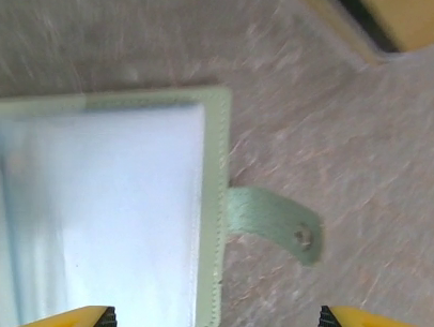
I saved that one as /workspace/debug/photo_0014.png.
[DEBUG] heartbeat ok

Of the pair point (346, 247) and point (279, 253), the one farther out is point (346, 247).
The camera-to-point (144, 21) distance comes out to 0.13 meters.
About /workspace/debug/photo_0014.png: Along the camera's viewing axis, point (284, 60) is 0.19 meters out.
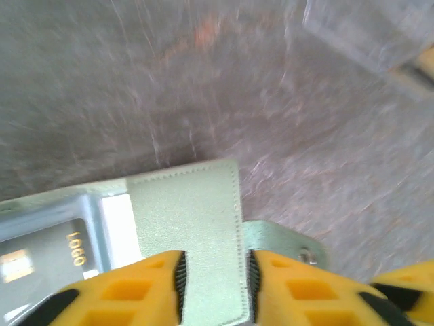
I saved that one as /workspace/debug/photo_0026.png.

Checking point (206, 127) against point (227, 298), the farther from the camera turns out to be point (227, 298).
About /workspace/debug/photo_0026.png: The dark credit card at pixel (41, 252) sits 0.11 meters from the camera.
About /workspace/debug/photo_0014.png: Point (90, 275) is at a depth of 0.13 meters.
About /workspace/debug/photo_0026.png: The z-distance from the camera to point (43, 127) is 0.11 meters.
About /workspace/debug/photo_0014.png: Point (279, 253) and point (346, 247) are 0.08 meters apart.
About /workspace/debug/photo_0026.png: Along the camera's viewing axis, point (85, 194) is 0.11 meters out.
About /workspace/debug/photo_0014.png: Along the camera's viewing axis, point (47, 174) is 0.11 meters out.
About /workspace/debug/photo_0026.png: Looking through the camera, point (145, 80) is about 0.13 meters away.
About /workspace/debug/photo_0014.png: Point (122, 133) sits 0.13 meters from the camera.
